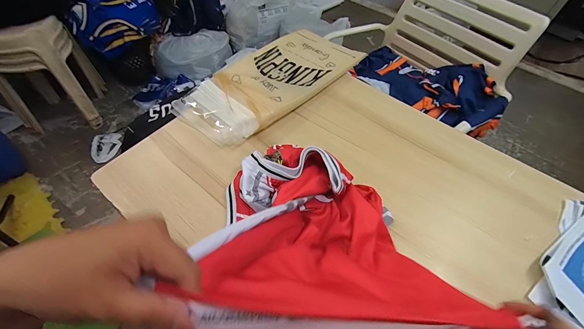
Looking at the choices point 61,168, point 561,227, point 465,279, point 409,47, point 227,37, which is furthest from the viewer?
point 227,37

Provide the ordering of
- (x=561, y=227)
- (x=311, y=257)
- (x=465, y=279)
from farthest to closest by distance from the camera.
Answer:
(x=561, y=227) > (x=465, y=279) > (x=311, y=257)

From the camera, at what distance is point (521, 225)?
476 millimetres

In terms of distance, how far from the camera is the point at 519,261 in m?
0.44

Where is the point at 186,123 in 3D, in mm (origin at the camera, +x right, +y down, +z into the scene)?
(-237, -92, 591)

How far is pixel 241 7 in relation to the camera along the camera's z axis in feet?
5.47

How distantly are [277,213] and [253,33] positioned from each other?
5.770 feet

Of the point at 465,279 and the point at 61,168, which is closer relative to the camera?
the point at 465,279

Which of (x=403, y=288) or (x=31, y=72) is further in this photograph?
(x=31, y=72)

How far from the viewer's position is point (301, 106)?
0.62 metres

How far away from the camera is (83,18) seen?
1.26m

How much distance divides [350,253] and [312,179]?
0.427 ft

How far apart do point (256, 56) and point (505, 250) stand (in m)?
0.67

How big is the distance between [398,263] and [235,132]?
0.37 metres

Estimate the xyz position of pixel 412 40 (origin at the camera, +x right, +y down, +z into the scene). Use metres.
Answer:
(0.450, -0.461, 1.018)

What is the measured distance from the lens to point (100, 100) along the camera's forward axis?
1.60 metres

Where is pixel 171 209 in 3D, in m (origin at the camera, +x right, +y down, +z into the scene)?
(-0.219, 0.082, 0.476)

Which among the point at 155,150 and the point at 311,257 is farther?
the point at 155,150

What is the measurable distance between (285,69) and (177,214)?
43.0 cm

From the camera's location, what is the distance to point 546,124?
1889mm

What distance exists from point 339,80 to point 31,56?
1262 millimetres

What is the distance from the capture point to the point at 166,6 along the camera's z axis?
1480mm

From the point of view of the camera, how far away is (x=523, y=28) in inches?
30.83
